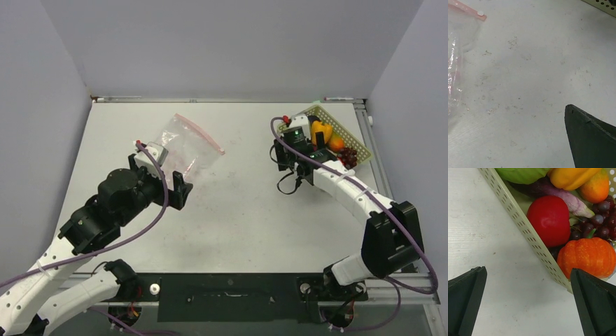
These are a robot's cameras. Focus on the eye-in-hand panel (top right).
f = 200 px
The camera's distance to the spot at pixel (x=539, y=128) comes out to 16.7 in.
When the spot at pixel (x=587, y=157) and the spot at pixel (x=598, y=88) are compared by camera distance, the farther is the spot at pixel (x=598, y=88).
The distance between the lens and the spot at pixel (x=551, y=116) is 17.3 in.
As the crow flies, the spot at pixel (x=601, y=76) to the spot at pixel (x=452, y=27) is 14.7 in.
In this photo, of the spot at pixel (x=601, y=76) and the spot at pixel (x=464, y=79), the more distant one is the spot at pixel (x=601, y=76).
The spot at pixel (x=452, y=27) is at a depth of 18.1 in.
